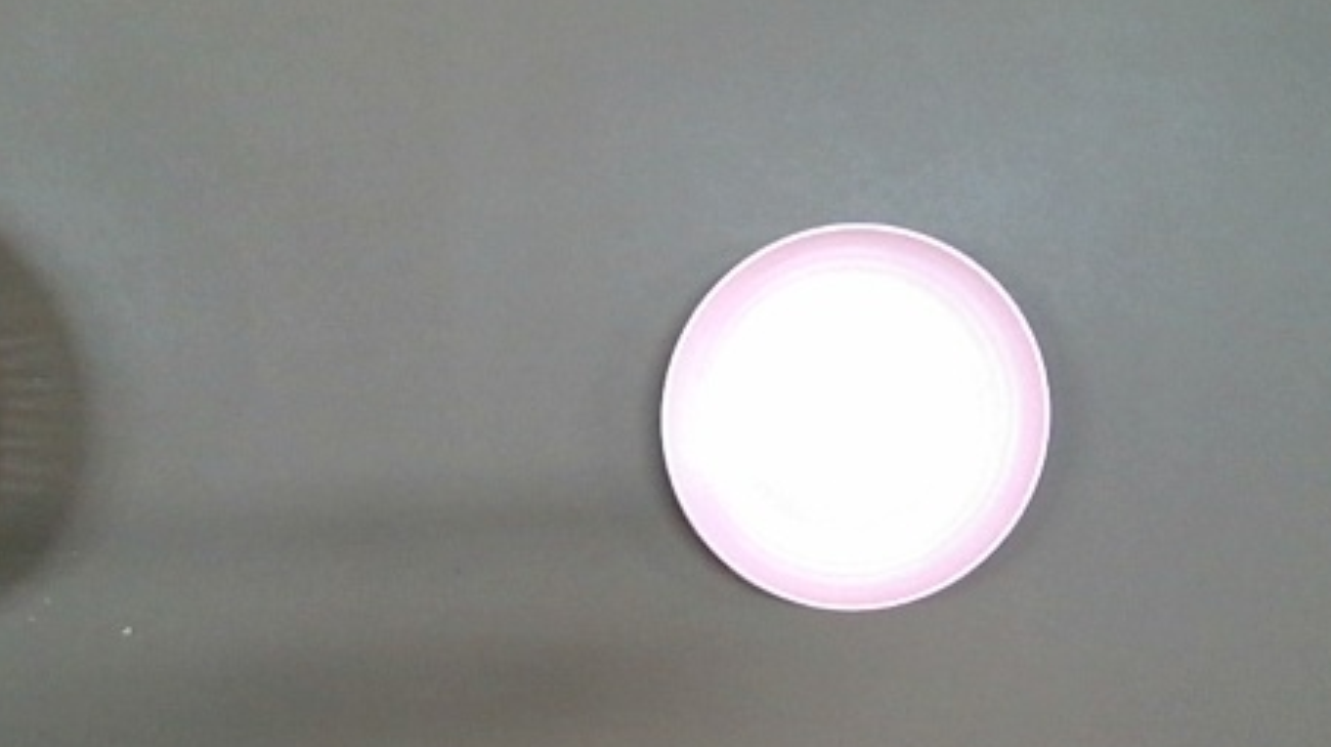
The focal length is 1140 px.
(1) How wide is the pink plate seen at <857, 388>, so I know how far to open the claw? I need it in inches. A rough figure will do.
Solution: About 8 in.
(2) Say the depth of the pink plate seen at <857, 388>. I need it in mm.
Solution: About 586 mm.
